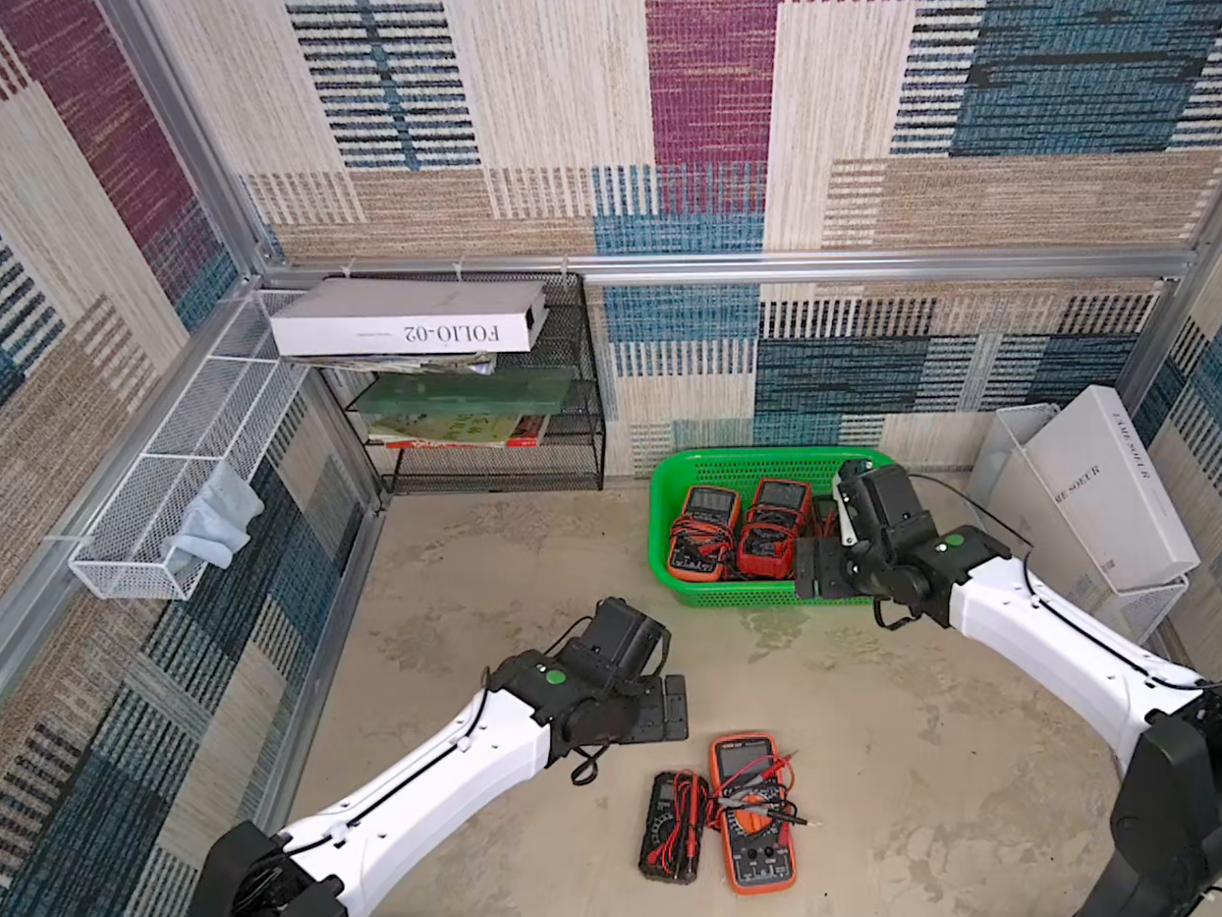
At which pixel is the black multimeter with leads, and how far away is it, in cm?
(680, 803), 85.4 cm
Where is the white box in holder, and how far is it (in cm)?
(1092, 468), 95.9 cm
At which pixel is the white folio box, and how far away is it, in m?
(375, 313), 0.816 m
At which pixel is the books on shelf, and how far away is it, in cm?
(400, 409), 94.2 cm
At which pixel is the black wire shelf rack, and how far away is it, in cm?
(533, 422), 106.1 cm
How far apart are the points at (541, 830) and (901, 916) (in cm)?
41.7
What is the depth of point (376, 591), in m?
1.104
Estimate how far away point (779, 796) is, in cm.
86.2
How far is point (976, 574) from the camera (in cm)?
60.2
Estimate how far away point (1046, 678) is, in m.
0.551
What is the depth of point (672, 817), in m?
0.851
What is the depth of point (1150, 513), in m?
0.880
